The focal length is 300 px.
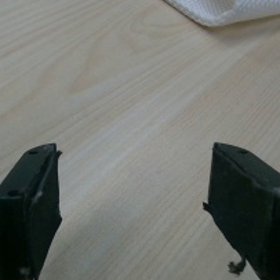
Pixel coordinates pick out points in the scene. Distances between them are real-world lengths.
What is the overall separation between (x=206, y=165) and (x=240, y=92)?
0.212ft

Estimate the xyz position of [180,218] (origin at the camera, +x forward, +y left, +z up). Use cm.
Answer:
(14.1, -1.8, -3.6)

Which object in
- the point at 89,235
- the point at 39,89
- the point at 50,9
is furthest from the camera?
the point at 50,9

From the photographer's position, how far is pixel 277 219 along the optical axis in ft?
0.232

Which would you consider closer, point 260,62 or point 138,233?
point 138,233

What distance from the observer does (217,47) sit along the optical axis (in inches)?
8.77

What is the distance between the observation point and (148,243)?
131 millimetres

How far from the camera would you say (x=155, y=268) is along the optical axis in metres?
0.125

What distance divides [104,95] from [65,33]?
62mm

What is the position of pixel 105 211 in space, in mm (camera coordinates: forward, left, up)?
(136, 16, -33)

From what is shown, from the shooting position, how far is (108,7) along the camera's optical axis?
23.2cm

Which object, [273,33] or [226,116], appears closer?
[226,116]

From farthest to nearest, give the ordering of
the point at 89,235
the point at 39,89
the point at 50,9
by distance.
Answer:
the point at 50,9 → the point at 39,89 → the point at 89,235

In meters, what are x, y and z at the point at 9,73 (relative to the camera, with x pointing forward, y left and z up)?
(0.174, 0.079, 0.040)

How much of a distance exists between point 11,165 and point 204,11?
0.193m

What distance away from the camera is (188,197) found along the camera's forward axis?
14.8cm

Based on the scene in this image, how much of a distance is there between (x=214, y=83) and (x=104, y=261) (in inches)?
5.20

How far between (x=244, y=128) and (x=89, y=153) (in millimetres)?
92

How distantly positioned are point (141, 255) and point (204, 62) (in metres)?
0.139

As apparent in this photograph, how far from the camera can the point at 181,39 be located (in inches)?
8.76

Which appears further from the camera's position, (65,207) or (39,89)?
(39,89)

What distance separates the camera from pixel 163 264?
12.7 cm

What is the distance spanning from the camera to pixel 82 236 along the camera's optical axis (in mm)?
127
